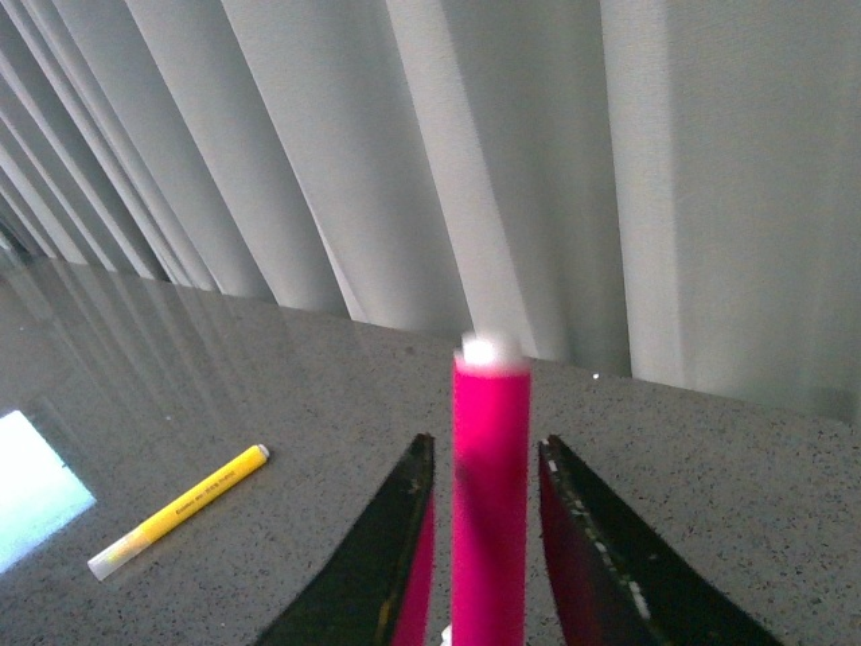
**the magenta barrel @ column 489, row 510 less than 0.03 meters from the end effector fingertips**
Yes

